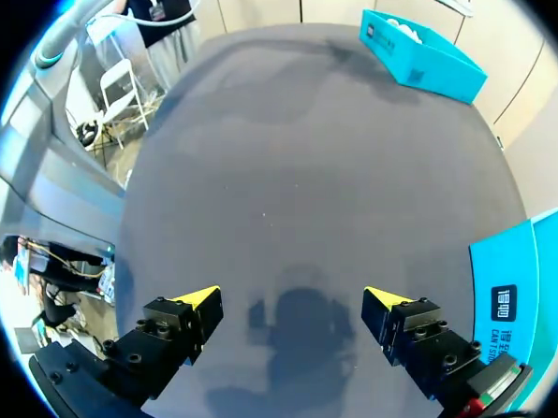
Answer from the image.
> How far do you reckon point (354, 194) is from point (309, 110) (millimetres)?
187
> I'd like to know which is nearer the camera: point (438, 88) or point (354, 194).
point (354, 194)
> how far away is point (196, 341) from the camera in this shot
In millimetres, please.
72
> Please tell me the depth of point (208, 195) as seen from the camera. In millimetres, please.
295
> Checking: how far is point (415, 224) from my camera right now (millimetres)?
238
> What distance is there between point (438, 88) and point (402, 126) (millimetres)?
257
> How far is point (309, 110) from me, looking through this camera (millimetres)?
338
